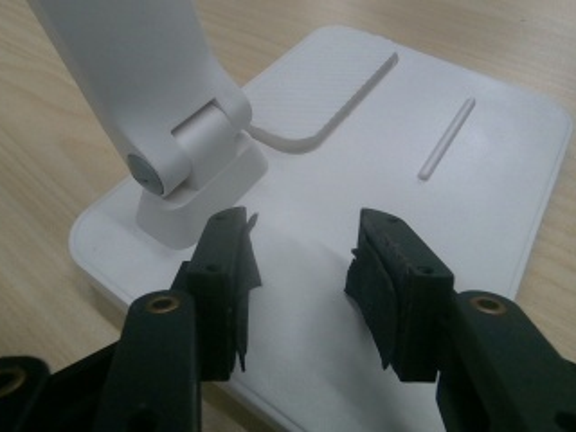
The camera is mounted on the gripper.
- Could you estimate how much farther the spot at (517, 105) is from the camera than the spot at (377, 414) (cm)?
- ~7.5 centimeters
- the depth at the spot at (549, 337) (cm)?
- ~12.1 centimeters
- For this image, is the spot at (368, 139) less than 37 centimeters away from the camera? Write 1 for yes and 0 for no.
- 1
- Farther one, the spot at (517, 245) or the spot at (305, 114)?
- The spot at (305, 114)
